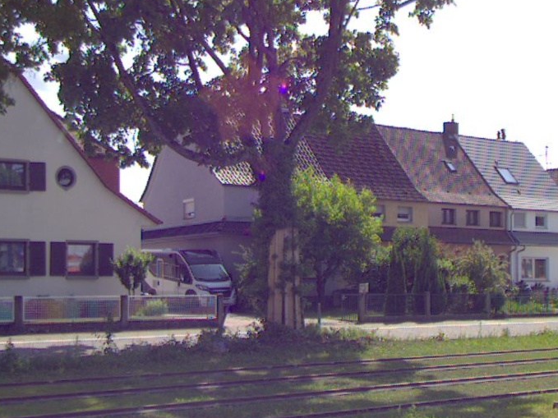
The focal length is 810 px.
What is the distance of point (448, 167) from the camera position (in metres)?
49.2

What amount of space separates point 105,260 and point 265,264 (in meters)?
13.4

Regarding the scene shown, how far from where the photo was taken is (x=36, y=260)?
28524 millimetres

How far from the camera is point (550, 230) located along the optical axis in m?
50.4

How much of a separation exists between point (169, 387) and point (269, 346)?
504 centimetres

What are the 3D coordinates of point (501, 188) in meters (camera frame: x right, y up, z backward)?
(13.43, 1.12, -50.04)

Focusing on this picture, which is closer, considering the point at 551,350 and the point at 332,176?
the point at 551,350

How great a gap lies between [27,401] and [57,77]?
34.7 ft

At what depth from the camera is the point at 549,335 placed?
19307 millimetres

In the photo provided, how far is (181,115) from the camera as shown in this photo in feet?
55.1

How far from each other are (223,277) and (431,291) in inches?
353

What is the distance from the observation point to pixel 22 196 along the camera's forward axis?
2858 centimetres

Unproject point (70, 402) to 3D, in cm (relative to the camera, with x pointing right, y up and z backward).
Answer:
(-252, -225, -953)

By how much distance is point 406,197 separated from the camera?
44.4 m

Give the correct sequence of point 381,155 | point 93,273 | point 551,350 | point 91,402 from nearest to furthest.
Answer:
point 91,402 < point 551,350 < point 93,273 < point 381,155

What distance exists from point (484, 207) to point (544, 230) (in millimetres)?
4996

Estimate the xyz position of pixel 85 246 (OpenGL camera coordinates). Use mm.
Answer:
(-7329, -1378, -30097)

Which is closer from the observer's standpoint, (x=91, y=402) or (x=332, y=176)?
(x=91, y=402)

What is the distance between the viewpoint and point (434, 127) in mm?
51857

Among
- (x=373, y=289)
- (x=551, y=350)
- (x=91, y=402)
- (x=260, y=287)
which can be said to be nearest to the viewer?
(x=91, y=402)

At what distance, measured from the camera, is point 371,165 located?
148 feet

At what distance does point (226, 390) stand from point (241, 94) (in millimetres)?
8942

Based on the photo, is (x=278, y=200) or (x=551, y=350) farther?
(x=278, y=200)
